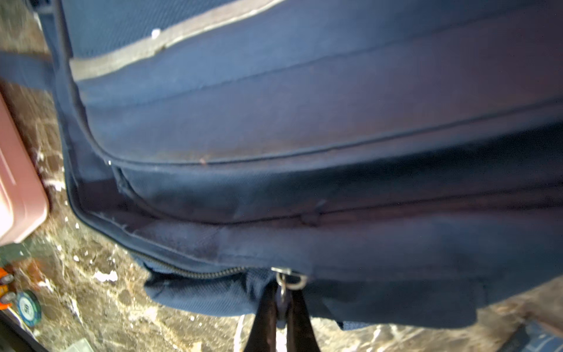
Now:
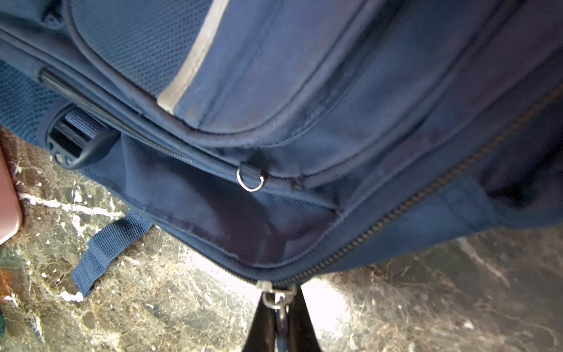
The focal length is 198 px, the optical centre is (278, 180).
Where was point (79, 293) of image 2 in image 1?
[113, 272]
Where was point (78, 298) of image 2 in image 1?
[113, 277]
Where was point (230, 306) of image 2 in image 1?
hidden
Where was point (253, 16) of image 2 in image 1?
out of view
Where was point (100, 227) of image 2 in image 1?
hidden
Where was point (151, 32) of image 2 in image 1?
out of view
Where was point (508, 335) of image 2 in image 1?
out of view
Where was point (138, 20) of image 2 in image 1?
out of view
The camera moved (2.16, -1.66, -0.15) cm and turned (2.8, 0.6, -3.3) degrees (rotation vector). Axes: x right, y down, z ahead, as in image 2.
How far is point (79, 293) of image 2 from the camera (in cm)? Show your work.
In image 1: (113, 272)
Lens distortion: small, but non-square pixels can throw off triangulation
Depth ≈ 18.4 cm
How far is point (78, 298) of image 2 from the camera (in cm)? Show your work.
In image 1: (113, 277)
Lens distortion: small, but non-square pixels can throw off triangulation
Depth ≈ 18.5 cm
